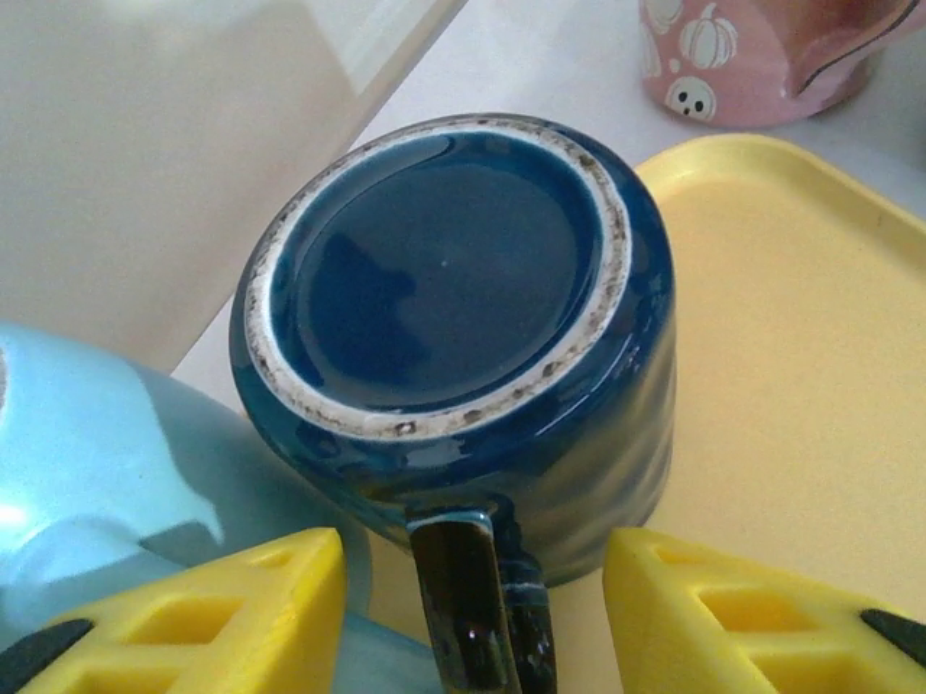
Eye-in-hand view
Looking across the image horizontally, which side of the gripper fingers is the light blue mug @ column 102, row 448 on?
left
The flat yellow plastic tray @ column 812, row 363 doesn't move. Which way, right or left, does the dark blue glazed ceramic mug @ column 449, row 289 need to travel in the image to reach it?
right
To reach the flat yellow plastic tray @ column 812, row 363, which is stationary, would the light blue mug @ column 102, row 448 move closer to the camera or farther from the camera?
farther
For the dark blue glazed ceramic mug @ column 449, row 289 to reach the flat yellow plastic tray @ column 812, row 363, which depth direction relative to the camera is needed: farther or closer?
farther
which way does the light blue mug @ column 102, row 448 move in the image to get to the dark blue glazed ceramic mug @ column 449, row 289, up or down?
up
